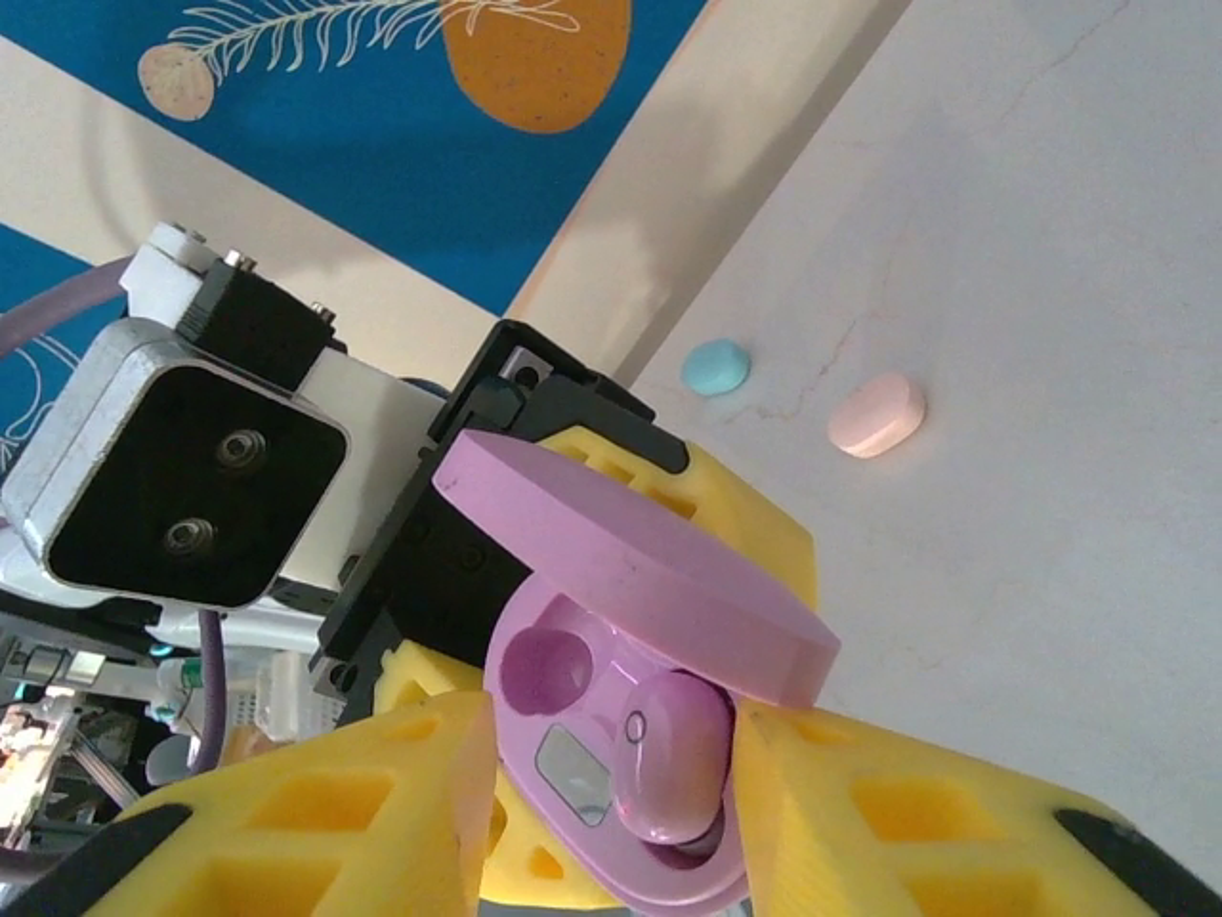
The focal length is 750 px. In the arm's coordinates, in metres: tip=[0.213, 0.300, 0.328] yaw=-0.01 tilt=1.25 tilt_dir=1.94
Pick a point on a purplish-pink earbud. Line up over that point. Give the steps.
Purplish-pink earbud: at (673, 755)
Going straight down, the gripper lands at: (636, 732)
Offset right in the picture ≈ 0.005 m
Offset up in the picture ≈ -0.003 m
Picture right, in the arm's axes = (cos(yaw), sin(yaw)) = (cos(-0.01), sin(-0.01)) = (1.000, -0.010)
Picture up, in the arm's axes = (-sin(yaw), cos(yaw)) = (0.010, 1.000)
Move = offset right × picture right + offset up × picture up = 0.005 × (1.000, -0.010) + (-0.003) × (0.010, 1.000) = (0.005, -0.003) m
Goal = tip + move = (0.213, 0.300) + (0.005, -0.003) = (0.218, 0.297) m
Length of the move = √(0.005² + (-0.003)²) = 0.006 m
Lined up already (within 0.02 m)? 0.006 < 0.02, so yes
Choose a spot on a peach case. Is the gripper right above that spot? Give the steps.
Peach case: at (879, 413)
Going straight down, the gripper lands at: (636, 732)
Offset right in the picture ≈ -0.085 m, ignoring height (the point only appears right of the landing spot because of the viewpoint)
Offset up in the picture ≈ 0.258 m
Picture right, in the arm's axes = (cos(yaw), sin(yaw)) = (cos(-0.01), sin(-0.01)) = (1.000, -0.010)
Picture up, in the arm's axes = (-sin(yaw), cos(yaw)) = (0.010, 1.000)
Move = offset right × picture right + offset up × picture up = -0.085 × (1.000, -0.010) + 0.258 × (0.010, 1.000) = (-0.082, 0.259) m
Goal = tip + move = (0.213, 0.300) + (-0.082, 0.259) = (0.131, 0.559) m
Length of the move = √((-0.082)² + 0.259²) = 0.272 m
Lined up (within 0.02 m)? 0.272 ≥ 0.02, so no
